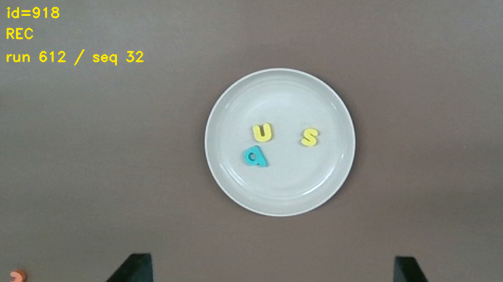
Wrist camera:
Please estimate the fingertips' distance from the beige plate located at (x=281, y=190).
40.7 cm

